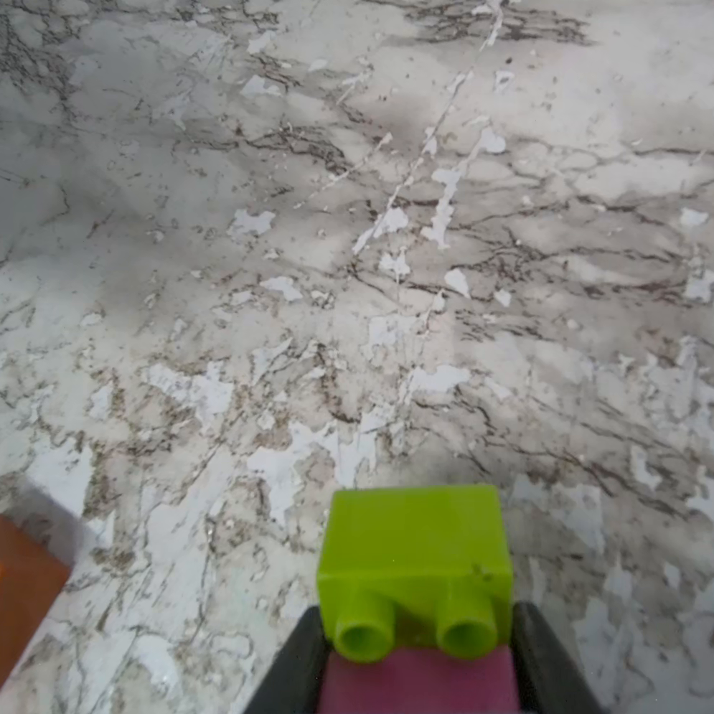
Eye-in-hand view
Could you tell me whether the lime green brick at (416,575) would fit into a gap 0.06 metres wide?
yes
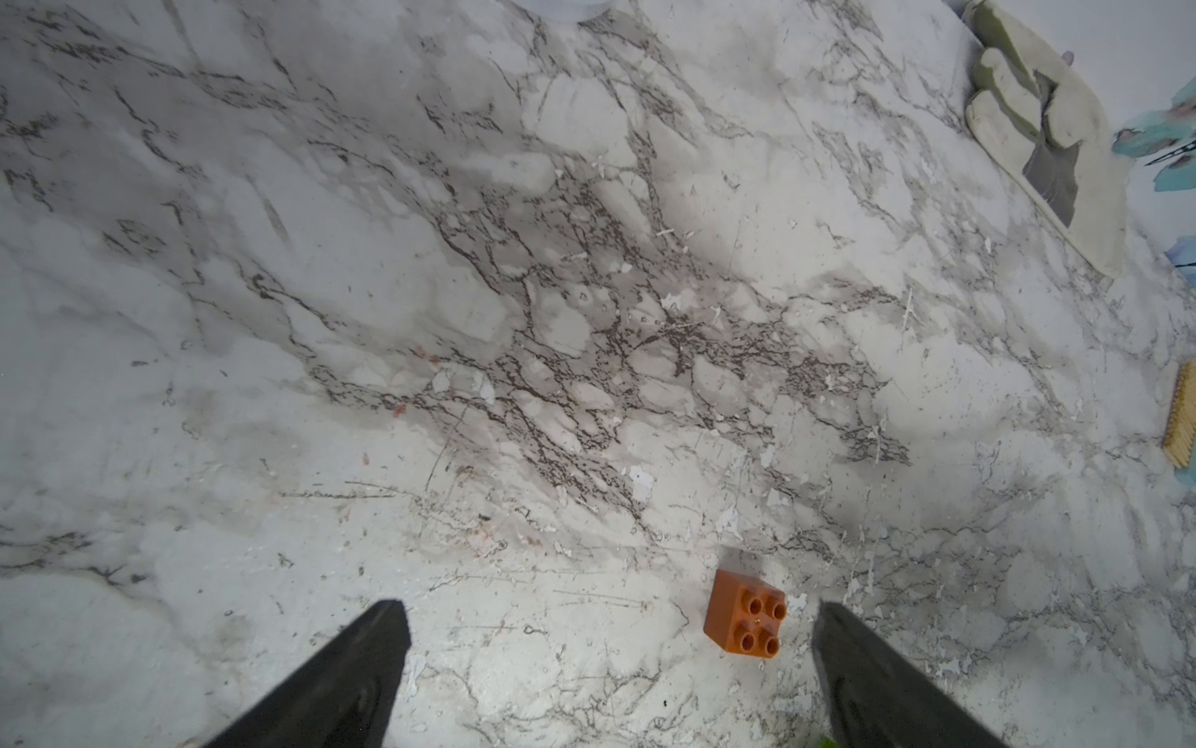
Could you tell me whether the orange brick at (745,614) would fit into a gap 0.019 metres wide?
no
